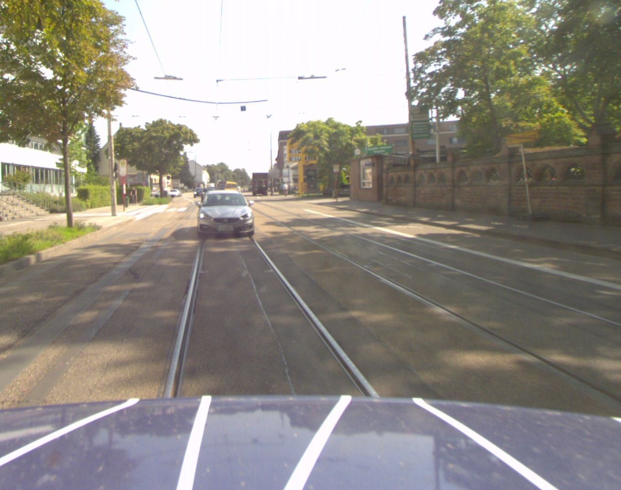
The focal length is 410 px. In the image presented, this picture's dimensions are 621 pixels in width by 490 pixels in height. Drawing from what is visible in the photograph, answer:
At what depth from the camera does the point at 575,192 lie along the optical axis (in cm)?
1438

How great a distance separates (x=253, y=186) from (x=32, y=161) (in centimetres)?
3705

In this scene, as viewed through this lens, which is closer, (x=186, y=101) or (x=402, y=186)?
(x=186, y=101)

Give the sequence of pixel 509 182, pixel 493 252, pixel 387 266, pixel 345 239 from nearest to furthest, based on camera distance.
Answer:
pixel 387 266 → pixel 493 252 → pixel 345 239 → pixel 509 182

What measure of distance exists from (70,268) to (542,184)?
14.8 meters

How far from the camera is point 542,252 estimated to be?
1150 centimetres

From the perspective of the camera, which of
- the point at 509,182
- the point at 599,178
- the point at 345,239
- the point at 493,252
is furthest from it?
the point at 509,182

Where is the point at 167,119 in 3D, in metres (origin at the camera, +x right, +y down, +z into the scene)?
(-16.22, -14.08, 43.13)

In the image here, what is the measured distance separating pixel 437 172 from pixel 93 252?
16.5 meters

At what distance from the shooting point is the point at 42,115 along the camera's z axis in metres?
12.3

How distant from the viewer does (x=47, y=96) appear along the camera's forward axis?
1147cm

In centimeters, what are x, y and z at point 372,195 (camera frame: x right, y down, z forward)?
(413, -379, 3259)

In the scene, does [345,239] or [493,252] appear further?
[345,239]

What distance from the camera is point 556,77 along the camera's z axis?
3625 cm

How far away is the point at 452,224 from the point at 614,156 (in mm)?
4794

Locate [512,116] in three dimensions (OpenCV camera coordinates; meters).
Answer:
(9.43, -6.43, 22.73)

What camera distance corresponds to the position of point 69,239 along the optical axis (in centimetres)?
1194

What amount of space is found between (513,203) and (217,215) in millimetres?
10694

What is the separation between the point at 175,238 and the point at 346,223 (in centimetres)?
741

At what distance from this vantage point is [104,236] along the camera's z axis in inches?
575

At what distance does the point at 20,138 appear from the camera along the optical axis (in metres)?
11.8

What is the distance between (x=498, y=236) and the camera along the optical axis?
44.4 ft

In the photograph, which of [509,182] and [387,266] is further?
[509,182]
